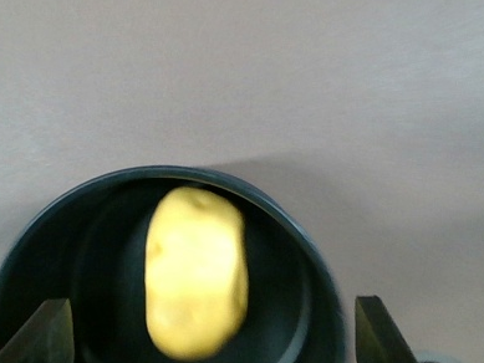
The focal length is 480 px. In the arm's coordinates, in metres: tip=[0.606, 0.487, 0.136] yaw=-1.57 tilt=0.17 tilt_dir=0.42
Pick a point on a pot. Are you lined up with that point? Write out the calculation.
Pot: at (30, 265)
Where the gripper would land: (235, 250)
Gap right in the image ≈ -0.109 m
Gap up in the image ≈ -0.007 m
Image right, in the arm's axes = (cos(yaw), sin(yaw)) = (cos(-1.57), sin(-1.57)) = (0.001, -1.000)
Image up, in the arm's axes = (-sin(yaw), cos(yaw)) = (1.000, 0.001)
Move = gap right · image right + gap up · image up = -0.109 · (0.001, -1.000) + (-0.007) · (1.000, 0.001) = (-0.007, 0.109) m
New position = tip + move = (0.606, 0.487) + (-0.007, 0.109) = (0.599, 0.596) m
Length of the move = √((-0.007)² + 0.109²) = 0.109 m
Lined up (within 0.02 m)? 0.109 ≥ 0.02, so no
